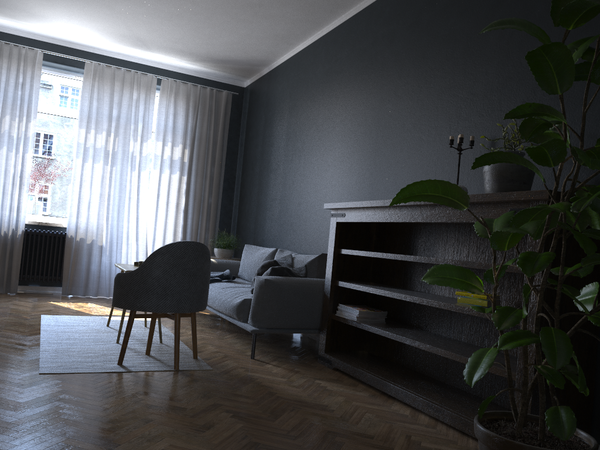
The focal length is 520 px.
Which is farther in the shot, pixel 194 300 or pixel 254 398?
pixel 194 300

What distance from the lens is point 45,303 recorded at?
211 inches

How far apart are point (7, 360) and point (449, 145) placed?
3045 mm

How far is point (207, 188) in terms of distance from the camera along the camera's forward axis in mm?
6763

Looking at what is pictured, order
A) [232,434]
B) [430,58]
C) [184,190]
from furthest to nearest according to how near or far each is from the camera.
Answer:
[184,190] → [430,58] → [232,434]

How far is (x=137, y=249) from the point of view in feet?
20.9

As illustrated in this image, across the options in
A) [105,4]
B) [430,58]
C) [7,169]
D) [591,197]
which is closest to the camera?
[591,197]

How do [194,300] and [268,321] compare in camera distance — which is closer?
[194,300]

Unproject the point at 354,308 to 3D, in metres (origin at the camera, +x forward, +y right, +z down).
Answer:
(3.54, 0.37, 0.51)

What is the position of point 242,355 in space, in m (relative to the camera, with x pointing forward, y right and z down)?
(3.82, -0.42, 0.90)

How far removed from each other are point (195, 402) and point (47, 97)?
5.11 meters

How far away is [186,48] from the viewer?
6056 millimetres

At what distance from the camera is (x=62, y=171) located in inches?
252

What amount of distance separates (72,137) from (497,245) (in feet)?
19.8

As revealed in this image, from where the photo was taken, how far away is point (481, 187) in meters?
3.10

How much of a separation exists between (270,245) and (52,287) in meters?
2.68

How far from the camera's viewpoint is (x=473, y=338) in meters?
2.99

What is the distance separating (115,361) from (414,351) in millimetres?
1936

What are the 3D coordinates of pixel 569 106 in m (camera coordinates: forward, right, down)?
(2.62, 1.36, -0.64)

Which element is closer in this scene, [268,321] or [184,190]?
[268,321]

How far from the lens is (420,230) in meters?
3.50

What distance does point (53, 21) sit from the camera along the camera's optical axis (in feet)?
18.4

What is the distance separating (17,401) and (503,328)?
7.12ft
